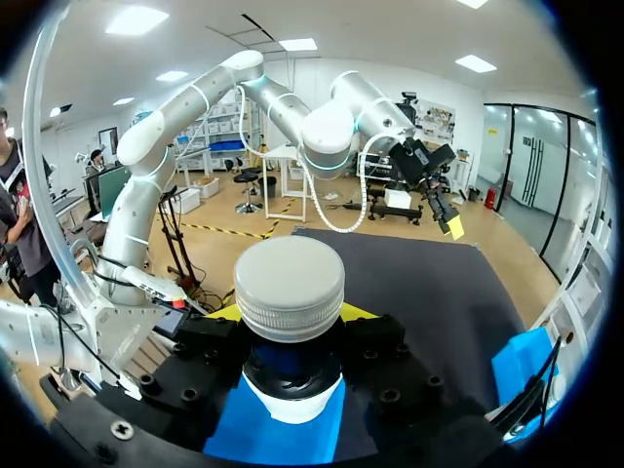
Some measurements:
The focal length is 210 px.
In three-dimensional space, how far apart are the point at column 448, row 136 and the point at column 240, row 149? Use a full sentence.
The distance from the point at column 448, row 136 to the point at column 240, row 149 is 437.4 cm.
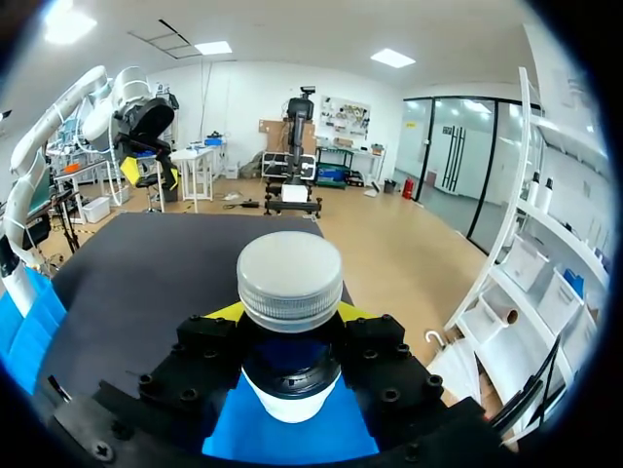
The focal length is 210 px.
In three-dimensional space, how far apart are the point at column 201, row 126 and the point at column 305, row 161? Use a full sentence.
The distance from the point at column 201, row 126 to the point at column 305, row 161 is 230.0 cm.
